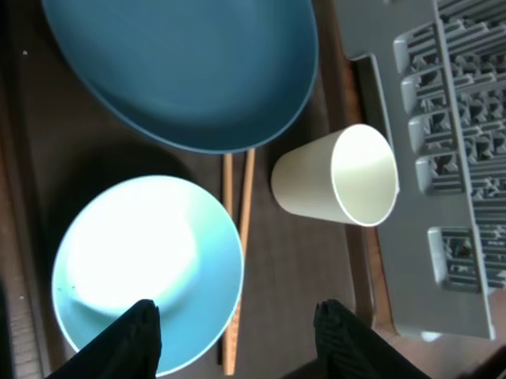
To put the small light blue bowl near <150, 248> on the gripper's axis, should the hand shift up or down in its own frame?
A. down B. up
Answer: A. down
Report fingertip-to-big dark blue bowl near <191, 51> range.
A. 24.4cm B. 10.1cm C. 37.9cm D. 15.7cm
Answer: A. 24.4cm
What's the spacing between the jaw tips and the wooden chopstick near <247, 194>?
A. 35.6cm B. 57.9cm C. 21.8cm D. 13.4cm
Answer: C. 21.8cm
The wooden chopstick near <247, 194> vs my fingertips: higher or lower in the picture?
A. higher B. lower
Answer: A. higher
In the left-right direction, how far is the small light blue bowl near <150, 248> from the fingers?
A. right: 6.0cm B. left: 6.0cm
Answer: B. left: 6.0cm
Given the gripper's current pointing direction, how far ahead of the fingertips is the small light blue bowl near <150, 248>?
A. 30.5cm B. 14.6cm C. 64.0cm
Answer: B. 14.6cm
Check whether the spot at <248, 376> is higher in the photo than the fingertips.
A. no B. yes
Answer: A. no
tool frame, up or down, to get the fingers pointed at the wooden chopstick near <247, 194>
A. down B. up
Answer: A. down
